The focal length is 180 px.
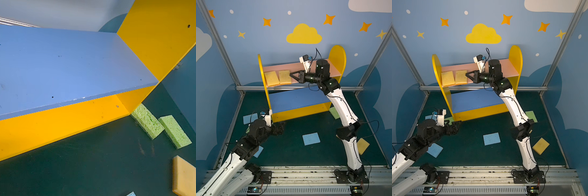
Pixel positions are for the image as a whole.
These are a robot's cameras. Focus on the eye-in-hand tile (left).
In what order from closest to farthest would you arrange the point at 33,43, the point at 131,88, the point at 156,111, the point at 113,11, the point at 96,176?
the point at 33,43 < the point at 96,176 < the point at 131,88 < the point at 113,11 < the point at 156,111

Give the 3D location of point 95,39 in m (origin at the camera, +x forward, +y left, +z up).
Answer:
(0.487, 0.011, 0.134)

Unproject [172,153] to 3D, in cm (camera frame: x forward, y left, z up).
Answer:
(59.2, -23.2, -17.0)

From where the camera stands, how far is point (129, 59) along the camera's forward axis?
0.514m

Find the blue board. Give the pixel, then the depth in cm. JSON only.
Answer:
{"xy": [32, 70], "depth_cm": 30.5}

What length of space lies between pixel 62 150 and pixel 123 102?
10.88 inches

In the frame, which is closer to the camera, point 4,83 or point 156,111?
point 4,83

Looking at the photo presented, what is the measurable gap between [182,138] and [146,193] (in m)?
0.262

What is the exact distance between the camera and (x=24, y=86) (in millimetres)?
273

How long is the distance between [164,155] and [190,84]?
1.186 feet

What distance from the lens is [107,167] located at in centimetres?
43.1

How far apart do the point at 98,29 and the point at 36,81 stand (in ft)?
1.371

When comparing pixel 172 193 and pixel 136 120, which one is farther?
pixel 136 120

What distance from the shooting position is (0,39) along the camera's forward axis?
1.024ft

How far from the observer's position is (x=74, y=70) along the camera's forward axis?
0.362 metres

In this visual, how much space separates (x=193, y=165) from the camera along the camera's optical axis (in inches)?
24.05

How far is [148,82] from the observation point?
48.2 cm

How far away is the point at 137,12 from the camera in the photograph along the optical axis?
1.740 ft
